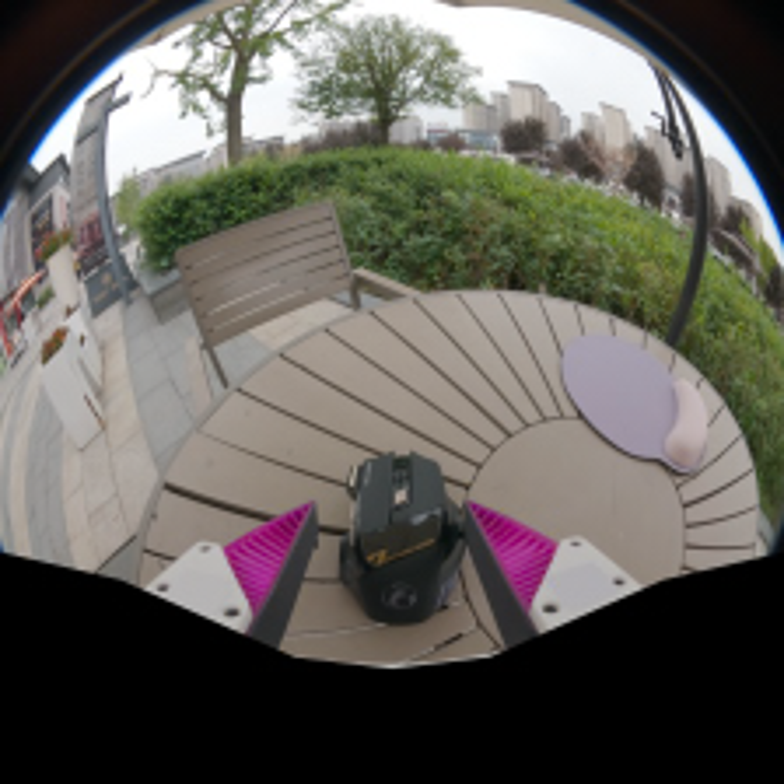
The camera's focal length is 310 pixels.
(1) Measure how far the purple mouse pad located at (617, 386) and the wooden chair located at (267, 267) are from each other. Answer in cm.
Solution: 82.9 cm
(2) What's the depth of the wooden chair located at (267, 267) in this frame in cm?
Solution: 74.2 cm
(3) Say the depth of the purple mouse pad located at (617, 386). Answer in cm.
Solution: 30.2 cm
